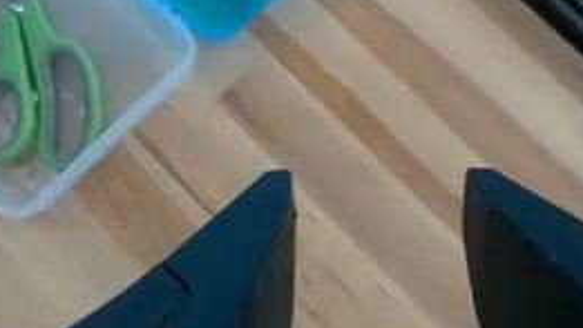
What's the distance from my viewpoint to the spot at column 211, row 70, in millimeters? Somewhere near 422 millimeters.
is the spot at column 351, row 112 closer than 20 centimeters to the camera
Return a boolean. false
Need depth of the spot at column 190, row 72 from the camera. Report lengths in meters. Depth: 0.421 meters.
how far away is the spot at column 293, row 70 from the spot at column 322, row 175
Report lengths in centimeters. Looks like 6.4 centimeters.
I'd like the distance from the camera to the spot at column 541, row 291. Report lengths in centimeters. Looks like 7.8 centimeters.
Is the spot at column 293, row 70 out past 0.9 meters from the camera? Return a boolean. false
